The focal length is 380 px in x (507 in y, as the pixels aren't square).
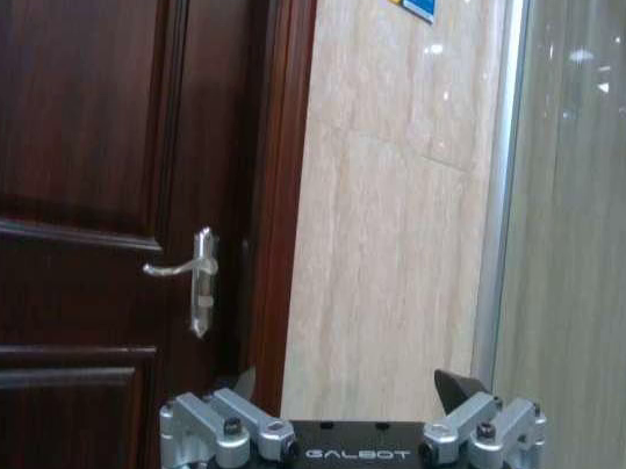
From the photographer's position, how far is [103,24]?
0.604 m

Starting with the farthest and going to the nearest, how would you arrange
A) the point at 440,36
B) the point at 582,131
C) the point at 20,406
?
the point at 582,131, the point at 440,36, the point at 20,406

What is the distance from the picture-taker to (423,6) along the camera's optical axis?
771mm

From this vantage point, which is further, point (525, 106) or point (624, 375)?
point (624, 375)

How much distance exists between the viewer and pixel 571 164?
3.216 ft

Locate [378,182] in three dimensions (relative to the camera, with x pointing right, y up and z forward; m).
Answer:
(0.125, 0.073, 0.722)

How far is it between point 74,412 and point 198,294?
0.728ft

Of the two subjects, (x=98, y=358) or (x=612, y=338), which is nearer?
(x=98, y=358)

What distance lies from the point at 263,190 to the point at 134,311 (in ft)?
0.832

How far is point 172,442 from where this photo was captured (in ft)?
0.516

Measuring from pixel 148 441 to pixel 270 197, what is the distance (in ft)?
1.189

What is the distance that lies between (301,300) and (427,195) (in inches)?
12.62

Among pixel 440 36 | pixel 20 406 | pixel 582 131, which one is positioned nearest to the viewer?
pixel 20 406

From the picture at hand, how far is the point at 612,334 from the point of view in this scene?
108.4cm

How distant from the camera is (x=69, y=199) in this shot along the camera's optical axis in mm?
585

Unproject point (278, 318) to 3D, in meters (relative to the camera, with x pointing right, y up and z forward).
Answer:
(-0.054, -0.102, 0.608)

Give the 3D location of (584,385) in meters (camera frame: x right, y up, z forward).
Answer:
(0.779, -0.325, 1.038)

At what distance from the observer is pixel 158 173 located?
2.087 ft

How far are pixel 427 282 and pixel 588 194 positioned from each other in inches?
23.66

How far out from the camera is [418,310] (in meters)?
0.763

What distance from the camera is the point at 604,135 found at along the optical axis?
1.054 meters

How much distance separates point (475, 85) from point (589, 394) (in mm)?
770

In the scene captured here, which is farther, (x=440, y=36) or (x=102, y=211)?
(x=440, y=36)
